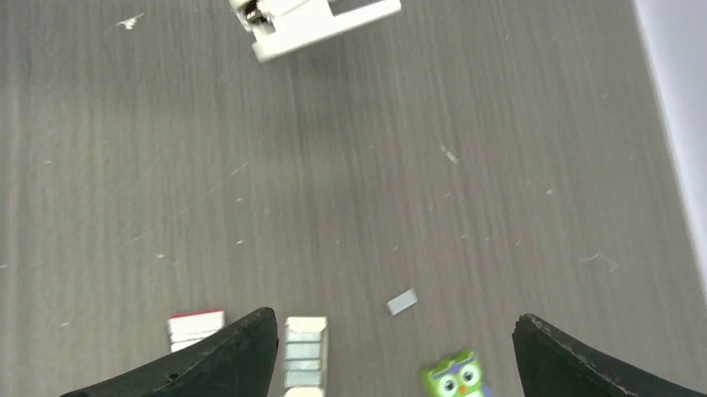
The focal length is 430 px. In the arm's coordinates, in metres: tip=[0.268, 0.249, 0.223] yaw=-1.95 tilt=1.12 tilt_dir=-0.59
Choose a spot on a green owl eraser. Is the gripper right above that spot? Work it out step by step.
Green owl eraser: pixel (460, 392)
Where the gripper would land: (289, 315)
Gap right in the picture: about 0.140 m
Gap up in the picture: about -0.063 m
Picture right, in the arm's axes = (cos(yaw), sin(yaw)) = (cos(-1.95), sin(-1.95)) = (-0.370, -0.929)
Picture up, in the arm's axes = (-sin(yaw), cos(yaw)) = (0.929, -0.370)
Move = gap right * picture right + gap up * picture up = 0.140 * (-0.370, -0.929) + (-0.063) * (0.929, -0.370) = (-0.110, -0.107) m
Target = tip + move = (0.268, 0.249) + (-0.110, -0.107) = (0.158, 0.142) m
Distance to move = sqrt((-0.110)^2 + (-0.107)^2) = 0.153 m
Lined up (within 0.02 m)? 0.153 >= 0.02, so no
